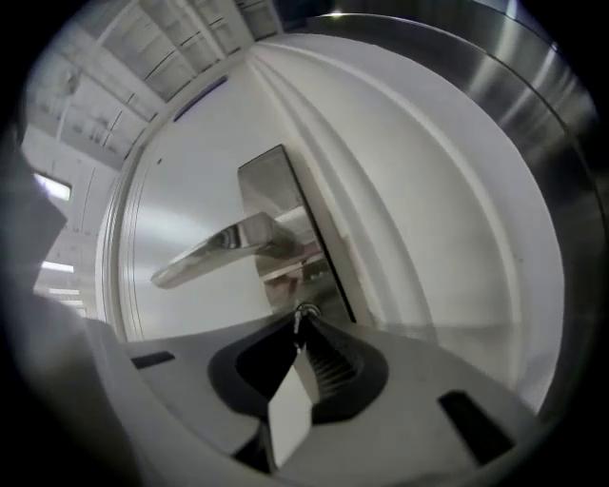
What's the distance from my viewpoint to the point at 206,247? Measure in centimeters. Round it.

8

What's the distance from my viewpoint to the point at 409,161? Measure in centimeters. Round it.

8

What's the distance from my viewpoint to the point at 299,116? Measure in centimeters. Round it.

13

What's the distance from my viewpoint to the point at 385,140? Measure in centimeters. Round it.

9

What's the distance from my viewpoint to the point at 249,177? Measure in centimeters. Round it.

17

What's the distance from my viewpoint to the point at 284,289? Measure in centimeters. Round it.

12

